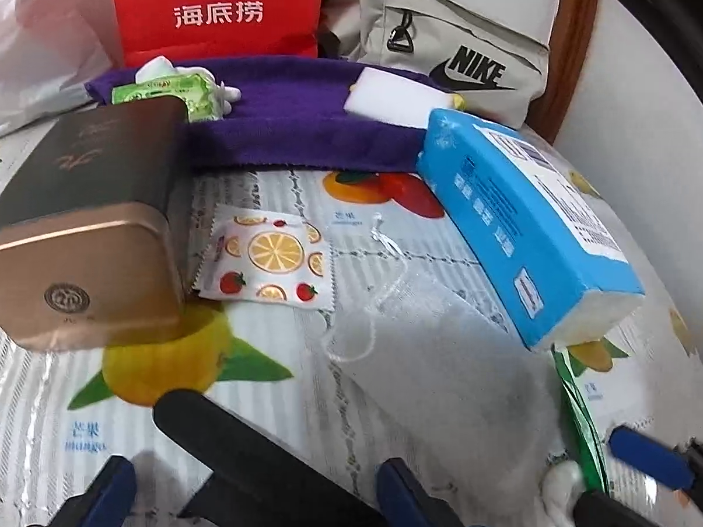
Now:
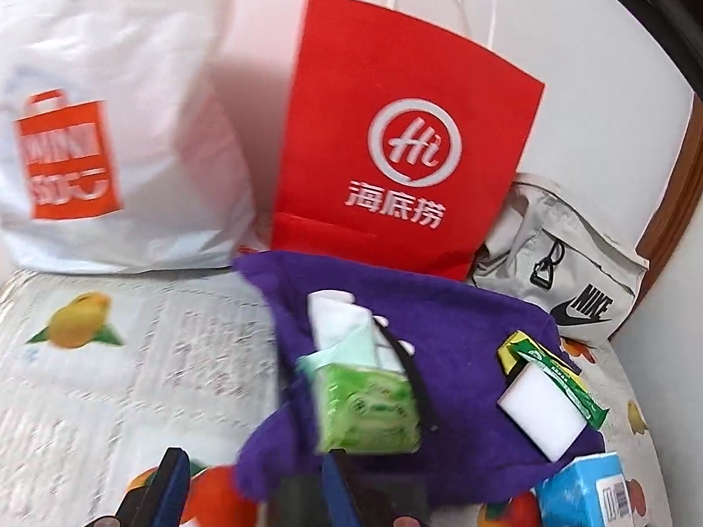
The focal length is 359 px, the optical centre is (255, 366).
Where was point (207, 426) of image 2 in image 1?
hidden
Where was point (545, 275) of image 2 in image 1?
[403, 41]
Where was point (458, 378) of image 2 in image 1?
[301, 108]
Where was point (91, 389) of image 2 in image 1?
out of view
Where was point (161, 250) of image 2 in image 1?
[31, 96]
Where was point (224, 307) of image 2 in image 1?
hidden
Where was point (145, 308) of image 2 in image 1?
[23, 140]
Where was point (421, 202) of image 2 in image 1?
[239, 5]
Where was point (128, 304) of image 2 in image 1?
[11, 143]
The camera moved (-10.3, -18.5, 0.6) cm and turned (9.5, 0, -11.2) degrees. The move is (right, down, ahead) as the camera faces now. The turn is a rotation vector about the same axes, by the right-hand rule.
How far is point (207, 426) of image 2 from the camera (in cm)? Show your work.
In image 1: hidden, so can't triangulate
Depth by eye: about 23.8 cm
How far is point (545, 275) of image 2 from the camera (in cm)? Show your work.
In image 1: (403, 41)
Lens distortion: too large to triangulate
Depth by eye: about 31.3 cm
